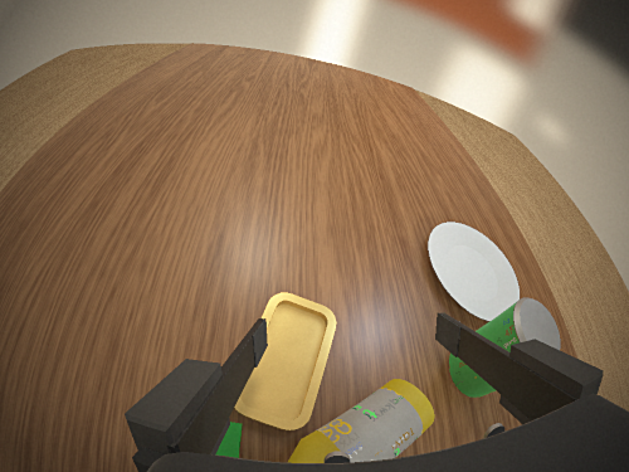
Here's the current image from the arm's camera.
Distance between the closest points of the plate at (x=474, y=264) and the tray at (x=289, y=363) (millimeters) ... 155mm
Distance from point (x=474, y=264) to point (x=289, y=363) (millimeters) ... 316mm
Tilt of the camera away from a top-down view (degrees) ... 43 deg
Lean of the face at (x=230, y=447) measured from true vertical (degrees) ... 90 deg
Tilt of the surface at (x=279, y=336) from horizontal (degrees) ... 0 deg
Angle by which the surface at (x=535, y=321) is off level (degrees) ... 0 deg
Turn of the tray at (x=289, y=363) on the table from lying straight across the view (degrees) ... 74 deg
